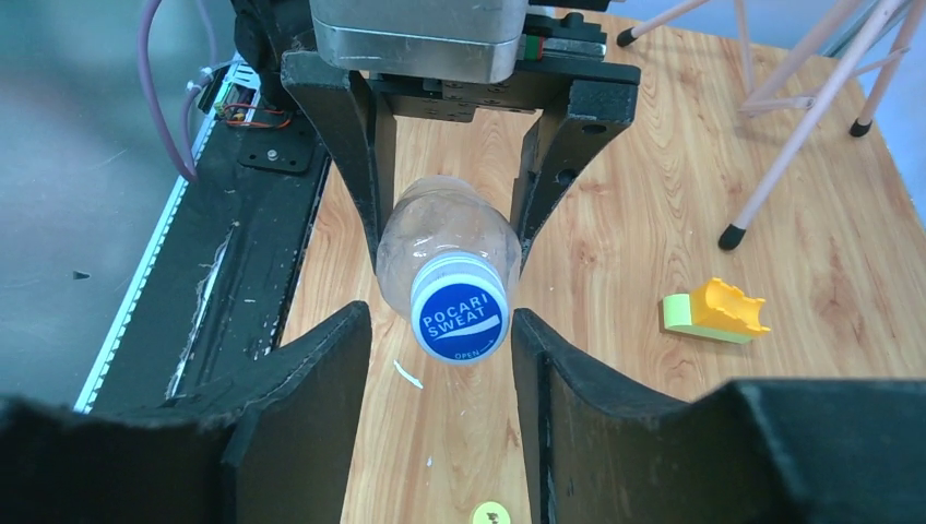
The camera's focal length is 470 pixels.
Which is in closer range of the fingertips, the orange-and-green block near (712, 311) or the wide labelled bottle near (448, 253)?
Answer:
closer: the wide labelled bottle
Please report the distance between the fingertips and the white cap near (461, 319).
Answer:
Estimated at 1.3cm.
